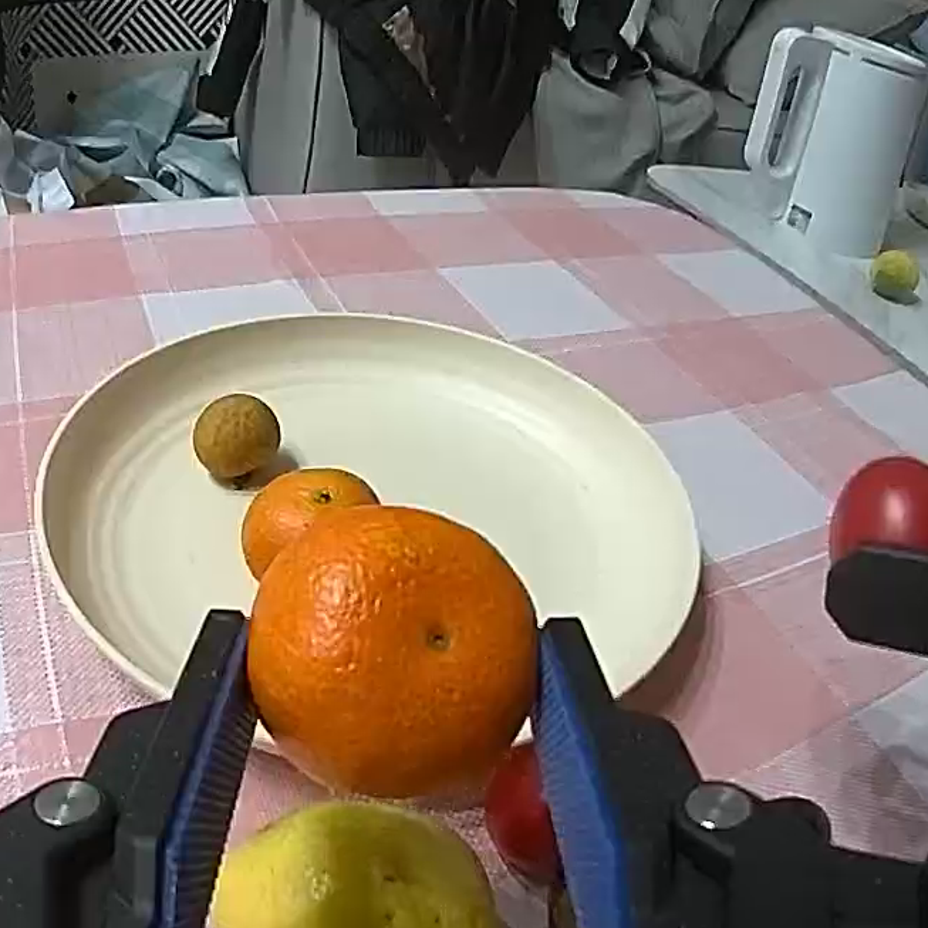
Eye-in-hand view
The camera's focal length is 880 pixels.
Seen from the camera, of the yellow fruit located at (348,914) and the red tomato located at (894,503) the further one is the red tomato.
